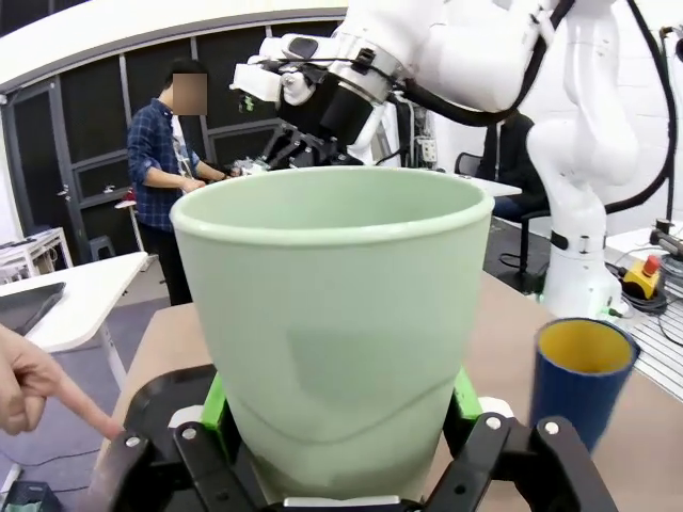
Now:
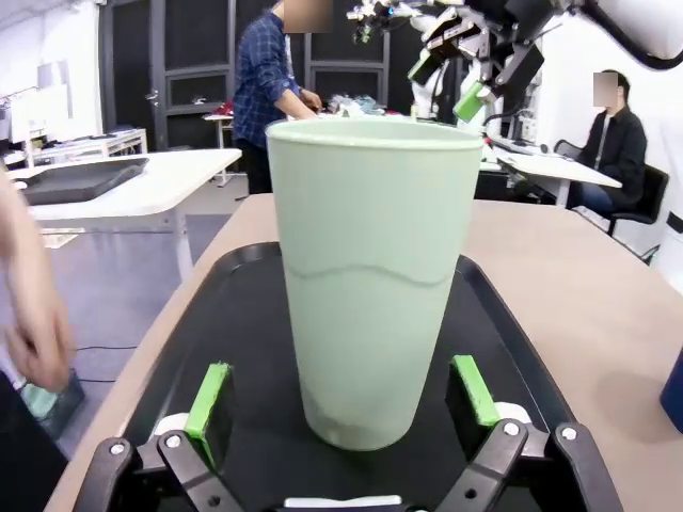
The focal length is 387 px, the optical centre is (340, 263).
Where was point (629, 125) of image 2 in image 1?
[521, 127]
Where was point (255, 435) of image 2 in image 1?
out of view
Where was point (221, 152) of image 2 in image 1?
[130, 257]
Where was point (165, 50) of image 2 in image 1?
[69, 144]
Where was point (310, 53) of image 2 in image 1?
[205, 124]
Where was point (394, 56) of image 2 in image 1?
hidden
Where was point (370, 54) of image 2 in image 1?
[263, 115]
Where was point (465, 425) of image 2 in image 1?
on the gripper
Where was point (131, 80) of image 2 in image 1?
[41, 178]
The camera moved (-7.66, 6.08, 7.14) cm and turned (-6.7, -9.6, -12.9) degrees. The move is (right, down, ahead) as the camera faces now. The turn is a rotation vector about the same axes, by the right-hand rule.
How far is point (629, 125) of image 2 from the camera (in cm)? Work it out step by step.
Match in image 1: (521, 127)
Lens distortion: too large to triangulate
Depth by eye ≈ 177.2 cm
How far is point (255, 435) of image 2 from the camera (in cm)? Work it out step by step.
Match in image 1: out of view, so can't triangulate
Depth by eye ≈ 20.3 cm
